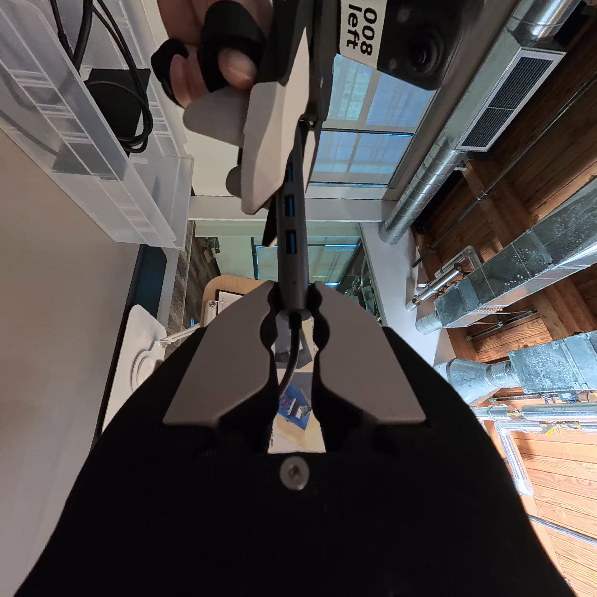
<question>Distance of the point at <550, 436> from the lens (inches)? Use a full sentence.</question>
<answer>Seen from the camera, the point at <550, 436> lies at a depth of 88.6 inches.</answer>
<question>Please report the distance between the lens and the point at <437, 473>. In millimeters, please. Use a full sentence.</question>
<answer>The point at <437, 473> is at a depth of 54 millimeters.</answer>
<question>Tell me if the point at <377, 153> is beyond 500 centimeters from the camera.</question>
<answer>no</answer>
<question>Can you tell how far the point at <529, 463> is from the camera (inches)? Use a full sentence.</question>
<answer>The point at <529, 463> is at a depth of 96.1 inches.</answer>
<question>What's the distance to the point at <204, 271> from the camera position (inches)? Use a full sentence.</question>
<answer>Seen from the camera, the point at <204, 271> lies at a depth of 161.1 inches.</answer>
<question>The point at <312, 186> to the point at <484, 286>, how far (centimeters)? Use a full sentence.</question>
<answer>Taking depth into account, the point at <312, 186> and the point at <484, 286> are 243.2 centimeters apart.</answer>
